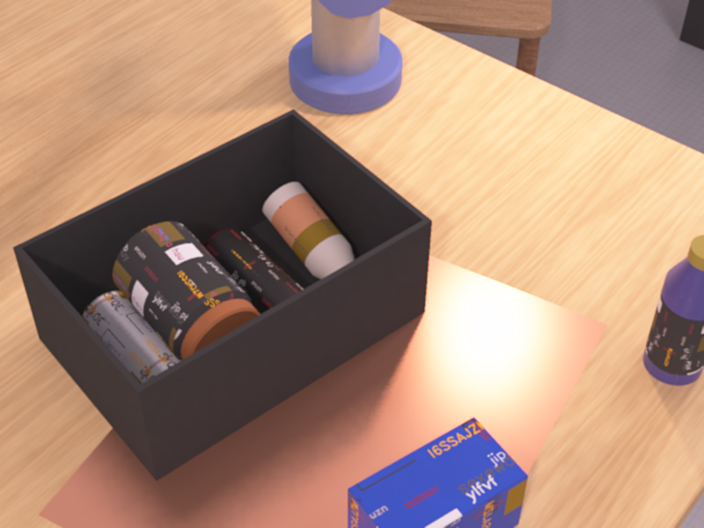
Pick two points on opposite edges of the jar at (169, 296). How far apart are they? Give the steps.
Actual size ≈ 7.7 cm
Edge pixels: (144, 318), (214, 259)
Size in the image = √((214 − 144)² + (318 − 259)²) = 92 px
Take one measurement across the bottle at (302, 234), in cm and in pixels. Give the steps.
Actual size ≈ 4.4 cm
Edge pixels: (289, 245), (325, 216)
Size in the image = √((325 − 289)² + (245 − 216)²) = 46 px
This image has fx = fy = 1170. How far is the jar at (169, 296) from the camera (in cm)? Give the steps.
Distance from the camera = focal length × actual size ÷ size in the image = 1170 × 7.7 ÷ 92 = 97.9 cm
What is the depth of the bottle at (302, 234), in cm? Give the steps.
Distance from the camera = focal length × actual size ÷ size in the image = 1170 × 4.4 ÷ 46 = 111.9 cm
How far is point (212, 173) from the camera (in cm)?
109.5
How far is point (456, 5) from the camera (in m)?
2.266
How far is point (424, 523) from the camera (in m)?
0.863
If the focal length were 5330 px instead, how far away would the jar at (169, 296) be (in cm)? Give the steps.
Distance from the camera = focal length × actual size ÷ size in the image = 5330 × 7.7 ÷ 92 = 446.1 cm
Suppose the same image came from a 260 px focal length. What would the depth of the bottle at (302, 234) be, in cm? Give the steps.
Distance from the camera = focal length × actual size ÷ size in the image = 260 × 4.4 ÷ 46 = 24.9 cm
